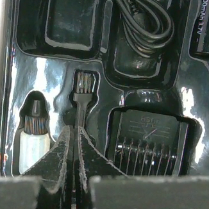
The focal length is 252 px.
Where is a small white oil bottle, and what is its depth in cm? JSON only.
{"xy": [34, 135], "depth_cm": 16.6}
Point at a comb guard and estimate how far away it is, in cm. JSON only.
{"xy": [147, 145], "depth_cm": 16.2}
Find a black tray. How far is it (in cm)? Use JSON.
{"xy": [66, 14], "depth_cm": 19.2}
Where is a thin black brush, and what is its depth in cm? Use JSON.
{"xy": [81, 94], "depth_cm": 15.6}
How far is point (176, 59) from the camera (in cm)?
14.8
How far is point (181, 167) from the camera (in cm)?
15.6
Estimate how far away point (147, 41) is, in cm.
16.1
